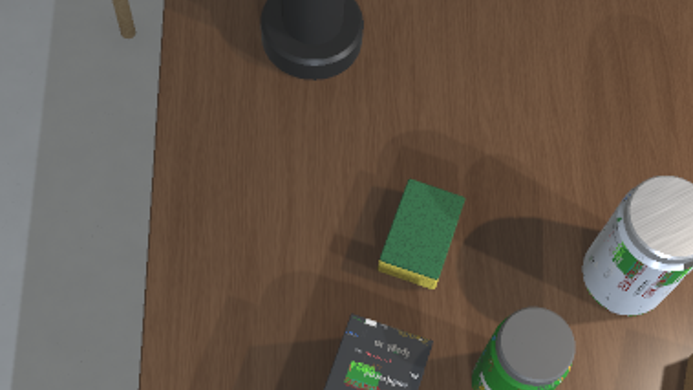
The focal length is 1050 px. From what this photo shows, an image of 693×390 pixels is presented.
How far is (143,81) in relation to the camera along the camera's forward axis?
6.649 ft

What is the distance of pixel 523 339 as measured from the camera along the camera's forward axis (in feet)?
2.717

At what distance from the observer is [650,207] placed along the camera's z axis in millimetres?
866

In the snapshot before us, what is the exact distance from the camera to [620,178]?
1038 millimetres

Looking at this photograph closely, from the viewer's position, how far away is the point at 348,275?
980mm

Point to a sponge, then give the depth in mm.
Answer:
(421, 233), 967 mm

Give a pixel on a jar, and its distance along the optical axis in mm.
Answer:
(523, 363), 820 mm
